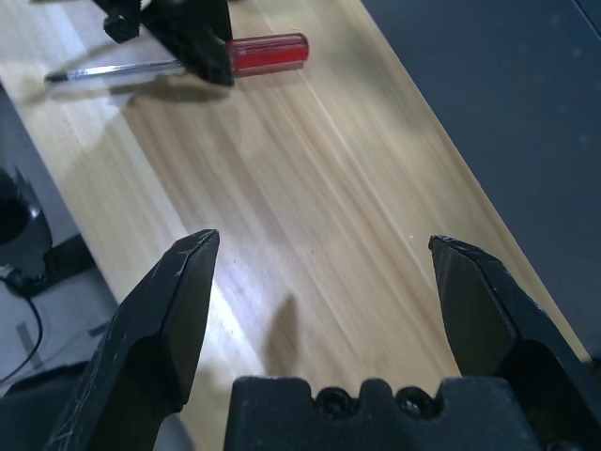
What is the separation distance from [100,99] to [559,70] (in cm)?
29.9

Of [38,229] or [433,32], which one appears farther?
[38,229]

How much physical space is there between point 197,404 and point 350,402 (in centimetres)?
17.8

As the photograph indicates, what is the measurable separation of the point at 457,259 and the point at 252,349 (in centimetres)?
15.4

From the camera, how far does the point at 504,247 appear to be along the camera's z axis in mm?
302

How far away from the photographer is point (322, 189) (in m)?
0.270

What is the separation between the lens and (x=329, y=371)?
234 millimetres

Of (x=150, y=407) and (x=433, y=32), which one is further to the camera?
(x=433, y=32)

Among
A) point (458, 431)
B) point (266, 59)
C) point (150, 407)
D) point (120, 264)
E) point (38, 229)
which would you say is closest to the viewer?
point (458, 431)

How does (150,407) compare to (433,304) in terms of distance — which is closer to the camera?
(150,407)

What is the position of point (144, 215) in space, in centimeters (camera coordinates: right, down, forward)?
(-9.4, -0.5, 23.1)

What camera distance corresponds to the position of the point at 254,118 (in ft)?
0.892

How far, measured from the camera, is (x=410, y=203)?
0.288m

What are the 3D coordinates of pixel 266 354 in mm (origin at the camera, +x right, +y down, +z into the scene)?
(-17, 80, 226)

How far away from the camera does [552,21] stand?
22.7 centimetres

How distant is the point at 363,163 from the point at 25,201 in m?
0.429

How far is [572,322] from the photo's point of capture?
11.96 inches

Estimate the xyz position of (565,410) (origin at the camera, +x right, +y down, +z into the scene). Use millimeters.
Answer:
(51, 35, 69)

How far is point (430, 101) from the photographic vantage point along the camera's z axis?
32.2 centimetres

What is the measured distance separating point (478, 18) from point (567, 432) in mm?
278

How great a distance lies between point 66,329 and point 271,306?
0.610 metres

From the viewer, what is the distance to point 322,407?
0.197 ft

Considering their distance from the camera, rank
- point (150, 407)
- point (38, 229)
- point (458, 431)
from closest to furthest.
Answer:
1. point (458, 431)
2. point (150, 407)
3. point (38, 229)
